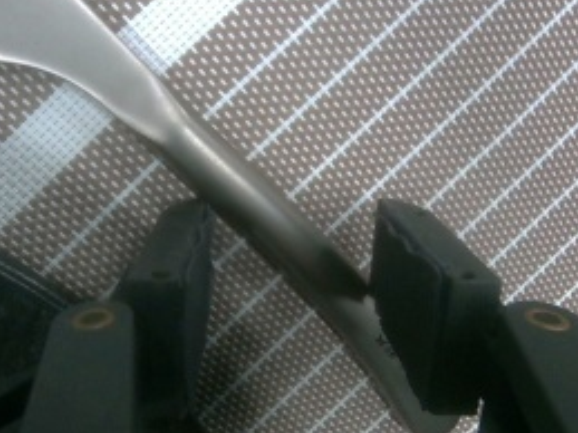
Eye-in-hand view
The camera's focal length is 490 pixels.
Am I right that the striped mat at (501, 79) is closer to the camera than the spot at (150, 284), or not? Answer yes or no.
No.
